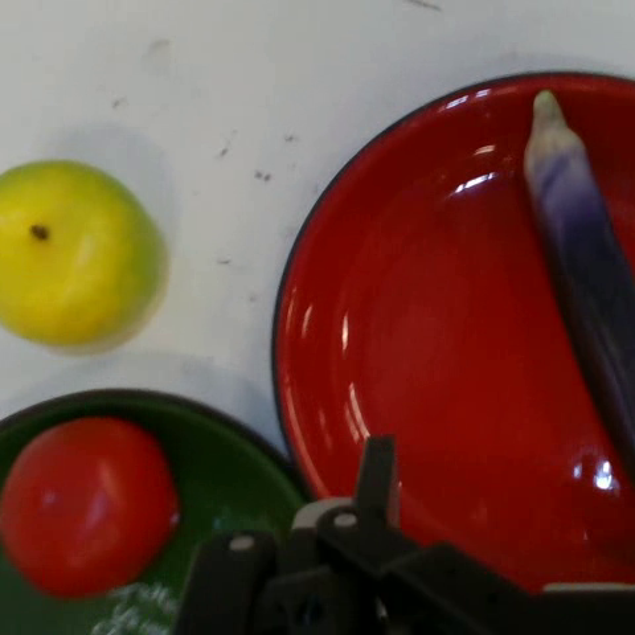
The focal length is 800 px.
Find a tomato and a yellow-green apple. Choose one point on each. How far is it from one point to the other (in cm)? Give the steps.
Tomato: at (84, 503), depth ~ 32.0 cm
Yellow-green apple: at (73, 253), depth ~ 34.2 cm
Offset in the image plane ~ 10.2 cm
Depth offset = 34.2 - 32.0 = 2.2 cm
Total distance = sqrt(offset in the image plane**2 + depth offset**2) = sqrt(10.2**2 + 2.2**2) = 10.4 cm
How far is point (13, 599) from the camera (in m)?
0.37
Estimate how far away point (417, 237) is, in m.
0.39
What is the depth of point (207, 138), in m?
0.42
